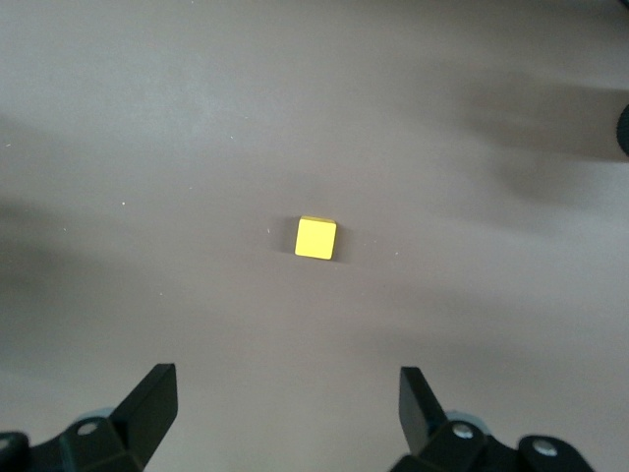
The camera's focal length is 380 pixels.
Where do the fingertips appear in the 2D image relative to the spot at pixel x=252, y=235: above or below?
Below.
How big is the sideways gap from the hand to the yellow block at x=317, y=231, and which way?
1.5 centimeters to the right.
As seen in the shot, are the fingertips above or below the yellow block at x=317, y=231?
Below.
